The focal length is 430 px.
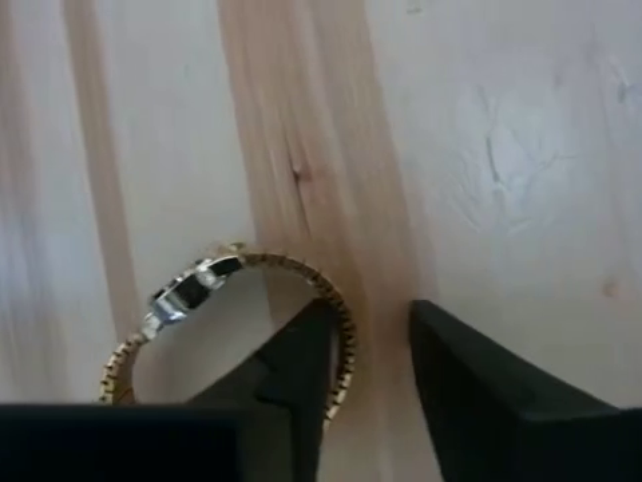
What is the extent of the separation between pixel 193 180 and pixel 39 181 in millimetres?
43

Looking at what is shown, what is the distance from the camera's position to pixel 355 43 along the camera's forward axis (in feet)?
0.34

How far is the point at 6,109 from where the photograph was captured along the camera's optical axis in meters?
0.12

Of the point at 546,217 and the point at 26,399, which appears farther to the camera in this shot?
the point at 26,399

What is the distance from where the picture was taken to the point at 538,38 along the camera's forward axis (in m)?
0.10

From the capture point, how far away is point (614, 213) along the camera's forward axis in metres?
0.10

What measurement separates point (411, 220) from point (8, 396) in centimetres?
11.8

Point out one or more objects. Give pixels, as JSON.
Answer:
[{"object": "gold bracelet", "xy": [229, 315]}]

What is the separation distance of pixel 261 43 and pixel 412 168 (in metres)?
0.05

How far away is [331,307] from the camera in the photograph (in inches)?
3.98

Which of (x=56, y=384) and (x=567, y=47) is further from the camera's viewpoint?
(x=56, y=384)

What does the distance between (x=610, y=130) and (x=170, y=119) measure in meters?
0.10

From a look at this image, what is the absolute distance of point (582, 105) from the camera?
97 millimetres

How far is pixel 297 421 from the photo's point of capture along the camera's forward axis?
6.2 cm

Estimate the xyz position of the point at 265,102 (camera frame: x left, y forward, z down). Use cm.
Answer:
(1.4, 10.7, -3.4)

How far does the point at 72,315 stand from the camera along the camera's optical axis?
0.12m

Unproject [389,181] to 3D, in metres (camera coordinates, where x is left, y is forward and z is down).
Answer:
(-0.016, 0.103, -0.014)
